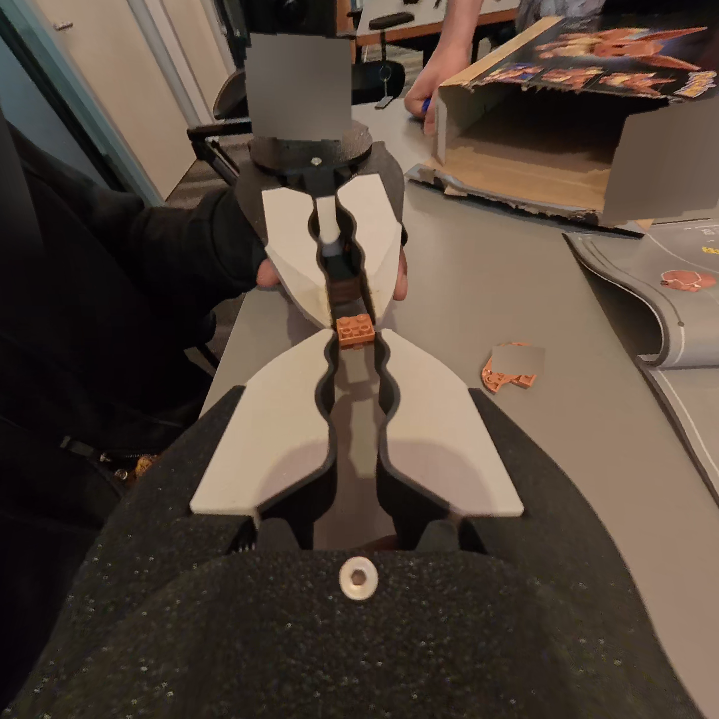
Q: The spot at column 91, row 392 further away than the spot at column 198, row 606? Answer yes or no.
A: Yes.
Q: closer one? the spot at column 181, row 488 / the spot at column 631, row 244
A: spot at column 181, row 488
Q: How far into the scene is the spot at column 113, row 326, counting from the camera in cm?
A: 27.3
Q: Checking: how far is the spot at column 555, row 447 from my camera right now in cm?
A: 19.7
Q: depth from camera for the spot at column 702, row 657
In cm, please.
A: 14.0
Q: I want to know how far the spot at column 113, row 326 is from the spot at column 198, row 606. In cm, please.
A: 30.1
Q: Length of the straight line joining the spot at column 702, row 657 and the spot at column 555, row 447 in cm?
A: 9.8
